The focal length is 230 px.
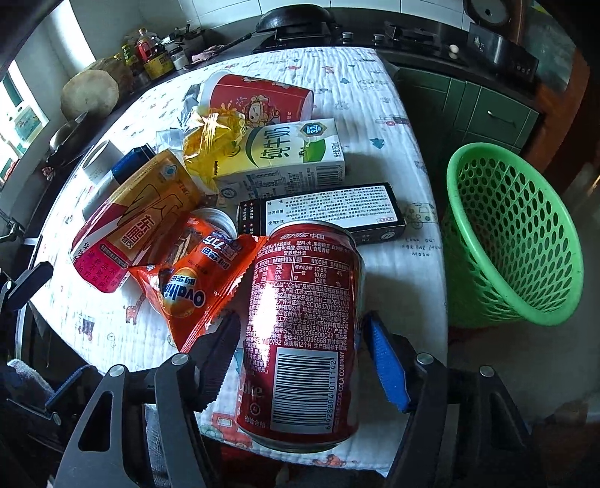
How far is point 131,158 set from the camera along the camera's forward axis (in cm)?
18.0

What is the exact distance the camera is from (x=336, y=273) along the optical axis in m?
0.103

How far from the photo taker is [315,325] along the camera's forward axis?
0.091 m

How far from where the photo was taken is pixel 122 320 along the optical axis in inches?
6.73

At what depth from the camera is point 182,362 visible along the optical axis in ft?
0.230

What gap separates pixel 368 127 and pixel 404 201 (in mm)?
116

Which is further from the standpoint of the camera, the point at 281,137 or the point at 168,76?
the point at 168,76

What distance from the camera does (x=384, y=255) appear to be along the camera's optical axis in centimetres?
16.5

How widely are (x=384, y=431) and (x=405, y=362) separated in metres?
0.085

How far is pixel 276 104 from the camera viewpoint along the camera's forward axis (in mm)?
198

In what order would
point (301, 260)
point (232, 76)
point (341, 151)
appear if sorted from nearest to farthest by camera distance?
point (301, 260) → point (341, 151) → point (232, 76)

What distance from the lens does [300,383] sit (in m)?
0.080

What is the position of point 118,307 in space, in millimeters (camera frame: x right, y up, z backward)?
(-183, -53, -177)

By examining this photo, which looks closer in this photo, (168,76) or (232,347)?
(232,347)

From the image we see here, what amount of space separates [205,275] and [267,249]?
0.135ft

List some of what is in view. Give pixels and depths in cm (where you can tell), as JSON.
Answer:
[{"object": "black box", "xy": [326, 214], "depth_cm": 16.4}, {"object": "red cola can", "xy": [304, 330], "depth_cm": 9.0}, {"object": "milk carton", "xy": [285, 157], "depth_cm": 16.5}, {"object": "red cup", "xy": [259, 97], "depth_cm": 19.6}, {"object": "green basket", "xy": [514, 240]}, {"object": "orange snack bag", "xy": [188, 292], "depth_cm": 11.8}]

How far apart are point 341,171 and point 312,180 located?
24 millimetres

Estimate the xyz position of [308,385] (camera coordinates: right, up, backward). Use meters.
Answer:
(0.004, -0.051, -0.080)
